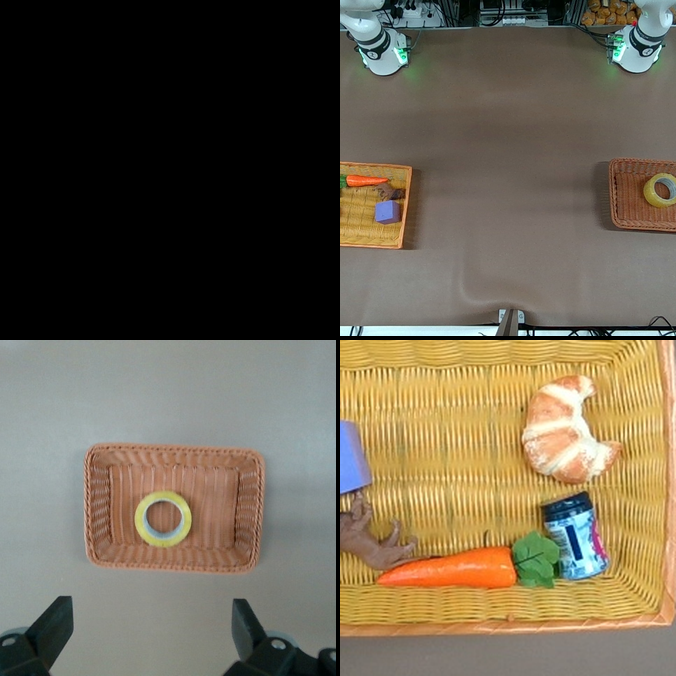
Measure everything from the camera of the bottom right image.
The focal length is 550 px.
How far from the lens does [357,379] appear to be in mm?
541

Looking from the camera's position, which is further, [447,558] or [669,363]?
[447,558]

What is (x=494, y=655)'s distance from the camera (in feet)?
1.859

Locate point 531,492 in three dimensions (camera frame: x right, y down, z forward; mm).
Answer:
(22, -14, 552)

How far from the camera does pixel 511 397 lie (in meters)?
0.546

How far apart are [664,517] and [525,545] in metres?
0.127

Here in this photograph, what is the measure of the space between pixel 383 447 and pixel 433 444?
0.050 meters

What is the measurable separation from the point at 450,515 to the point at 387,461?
3.24 inches

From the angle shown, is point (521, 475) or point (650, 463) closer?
point (650, 463)

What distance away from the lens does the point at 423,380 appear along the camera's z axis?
0.544m

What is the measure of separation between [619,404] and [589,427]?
3.4 centimetres

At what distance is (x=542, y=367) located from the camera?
0.542 metres

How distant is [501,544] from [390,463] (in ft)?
0.450

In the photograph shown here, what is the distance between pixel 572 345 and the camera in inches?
20.38

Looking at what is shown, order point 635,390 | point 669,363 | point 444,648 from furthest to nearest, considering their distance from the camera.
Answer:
1. point 444,648
2. point 635,390
3. point 669,363

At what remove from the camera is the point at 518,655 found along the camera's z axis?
567mm

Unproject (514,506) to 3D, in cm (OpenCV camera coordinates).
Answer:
(0.5, -0.1, 55.4)

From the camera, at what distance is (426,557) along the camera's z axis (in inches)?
21.67

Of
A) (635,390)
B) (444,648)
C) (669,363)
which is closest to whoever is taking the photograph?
(669,363)

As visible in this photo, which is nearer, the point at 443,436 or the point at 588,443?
the point at 588,443

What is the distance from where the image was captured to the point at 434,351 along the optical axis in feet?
1.692

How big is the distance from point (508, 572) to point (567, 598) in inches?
2.46

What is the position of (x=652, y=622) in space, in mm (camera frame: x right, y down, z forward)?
(133, 107, 513)
